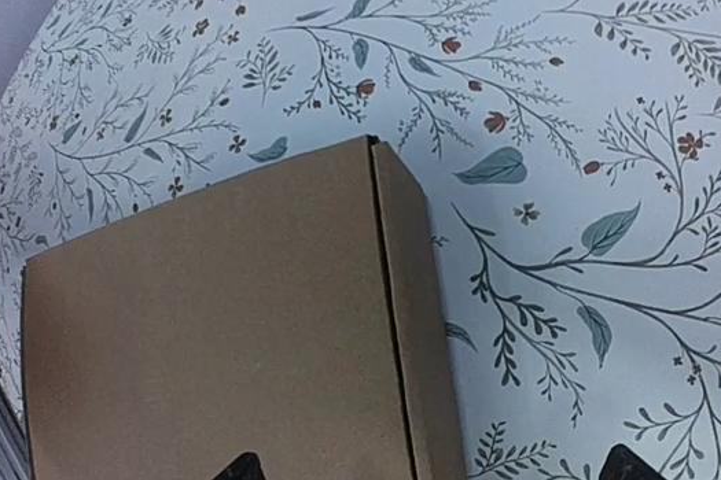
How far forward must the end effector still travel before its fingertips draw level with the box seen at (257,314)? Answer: 0.077 metres more.
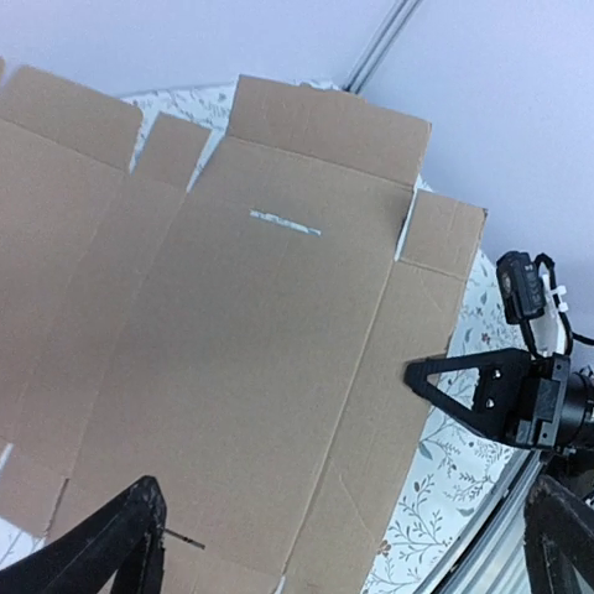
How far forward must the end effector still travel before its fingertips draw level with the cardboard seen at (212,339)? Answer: 0.171 metres more.
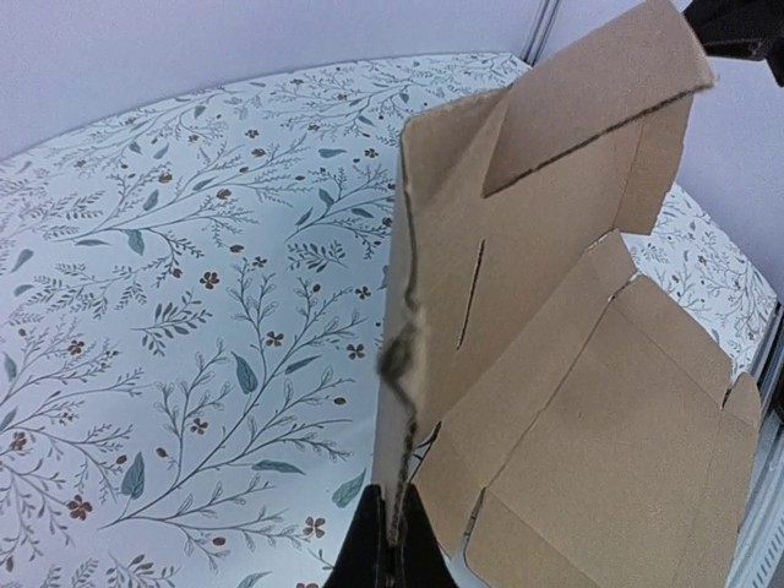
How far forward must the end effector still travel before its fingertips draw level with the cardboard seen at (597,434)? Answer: 0.154 metres more.
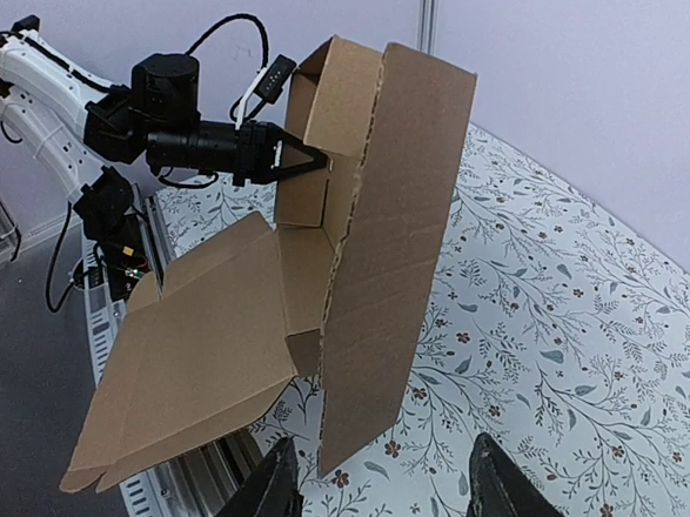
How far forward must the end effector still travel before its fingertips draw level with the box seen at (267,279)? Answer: 0.264 metres more.
